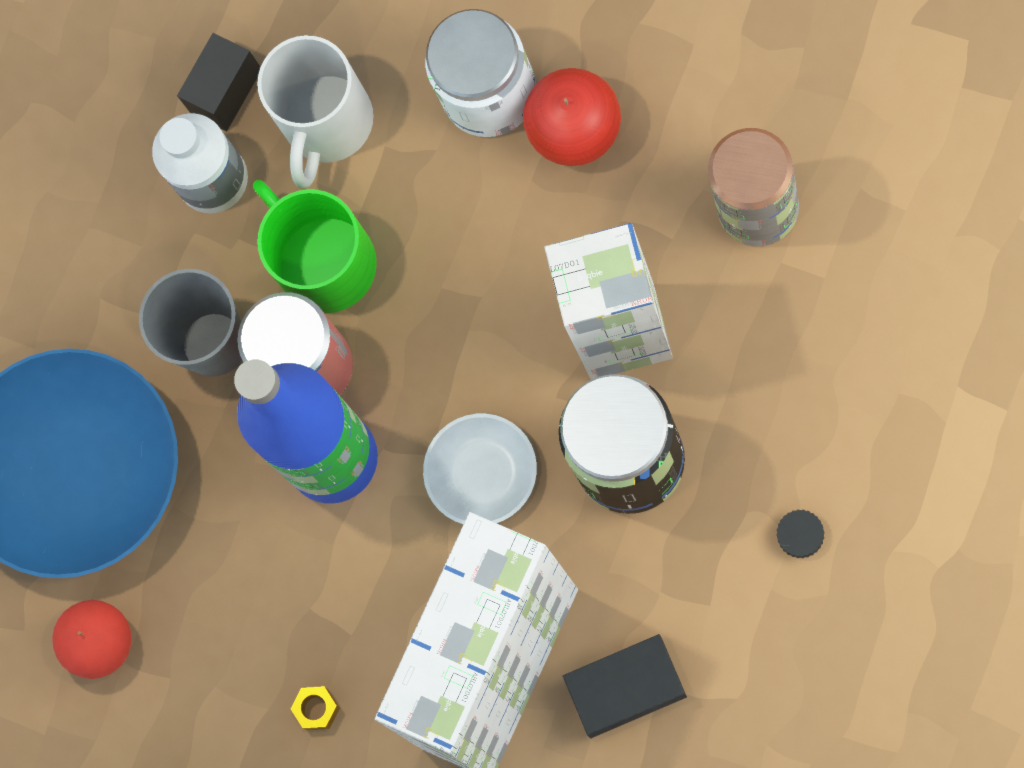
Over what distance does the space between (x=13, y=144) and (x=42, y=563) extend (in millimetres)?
368

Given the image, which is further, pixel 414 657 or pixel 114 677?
pixel 114 677

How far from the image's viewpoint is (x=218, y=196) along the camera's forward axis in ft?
8.524

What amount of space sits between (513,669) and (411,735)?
0.130 meters

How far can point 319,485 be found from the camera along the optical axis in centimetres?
249.3

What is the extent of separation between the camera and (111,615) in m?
2.526

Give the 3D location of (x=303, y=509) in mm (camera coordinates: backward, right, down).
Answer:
(-2572, -169, 102)

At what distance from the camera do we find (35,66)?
2.684 m

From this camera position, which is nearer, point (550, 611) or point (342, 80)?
point (550, 611)

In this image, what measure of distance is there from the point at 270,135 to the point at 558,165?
9.62 inches

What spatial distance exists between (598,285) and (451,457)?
0.252 meters

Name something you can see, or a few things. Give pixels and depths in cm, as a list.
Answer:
- bottle [200, 163]: 254.1 cm
- can [754, 186]: 245.4 cm

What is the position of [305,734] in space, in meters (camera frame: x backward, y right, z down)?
(-2.533, -0.165, 0.280)

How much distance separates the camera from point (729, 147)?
246.3 centimetres

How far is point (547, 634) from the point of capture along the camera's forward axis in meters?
2.476

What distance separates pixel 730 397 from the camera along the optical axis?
2.546 m

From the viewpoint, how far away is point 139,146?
8.716 feet
